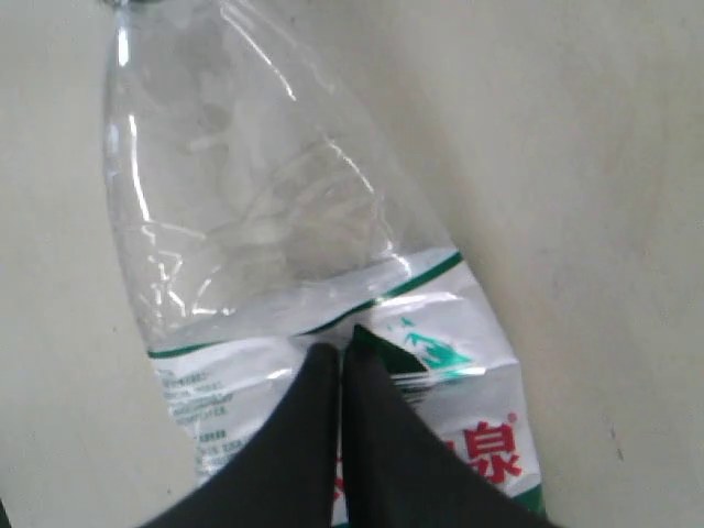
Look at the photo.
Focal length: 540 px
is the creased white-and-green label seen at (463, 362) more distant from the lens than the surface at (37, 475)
no
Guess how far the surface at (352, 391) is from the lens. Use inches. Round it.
Roughly 4 inches from the viewpoint.
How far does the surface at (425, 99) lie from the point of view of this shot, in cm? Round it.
It's about 12 centimetres away.
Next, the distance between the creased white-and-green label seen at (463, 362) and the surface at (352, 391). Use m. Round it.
Around 0.03 metres.
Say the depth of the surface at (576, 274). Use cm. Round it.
Depth: 11 centimetres.
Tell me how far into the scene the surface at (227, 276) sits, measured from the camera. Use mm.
Around 148 millimetres.
